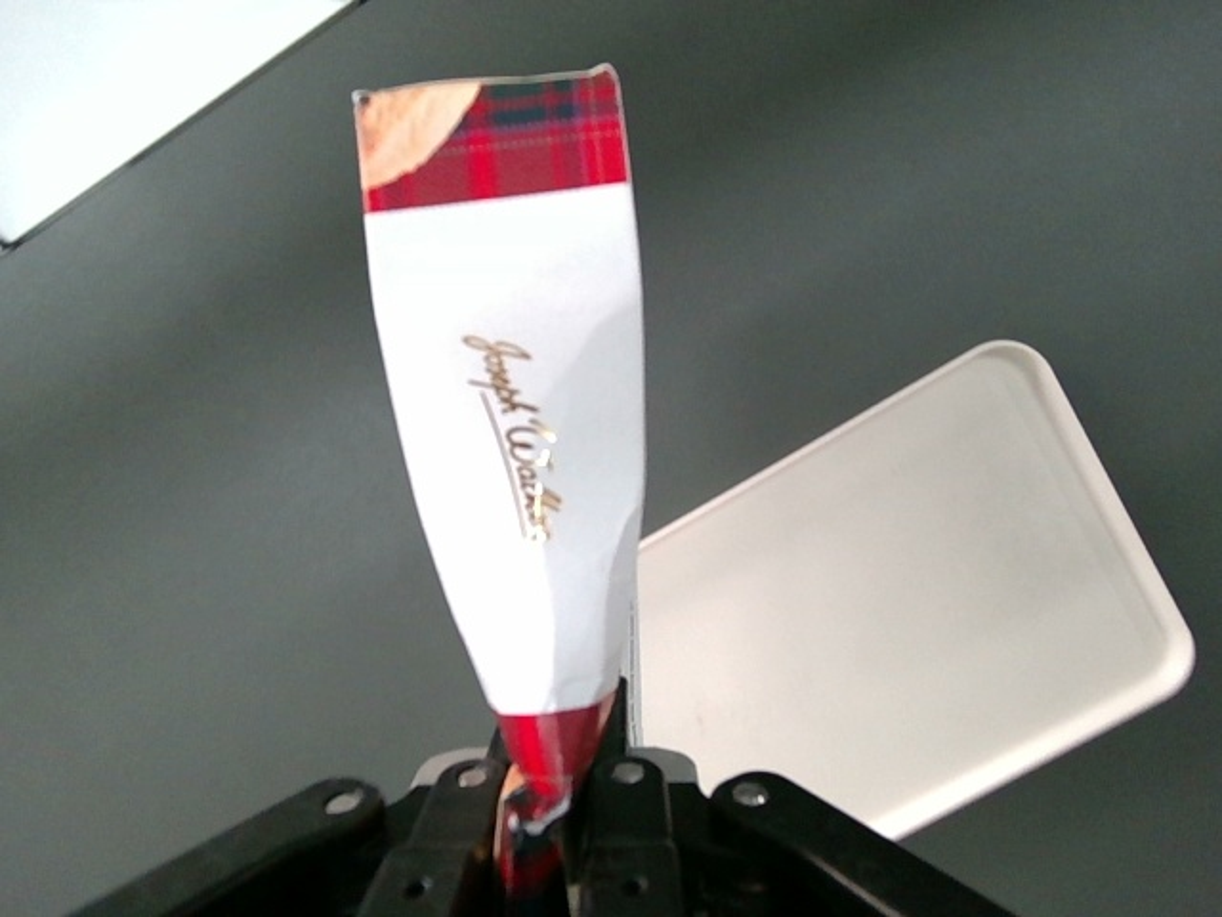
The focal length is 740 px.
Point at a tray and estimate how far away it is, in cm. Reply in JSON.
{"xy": [898, 612], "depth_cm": 46.8}
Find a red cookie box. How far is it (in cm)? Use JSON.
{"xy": [512, 459], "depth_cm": 10.0}
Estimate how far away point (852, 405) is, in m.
0.457
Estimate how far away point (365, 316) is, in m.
0.466
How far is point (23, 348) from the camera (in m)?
0.478
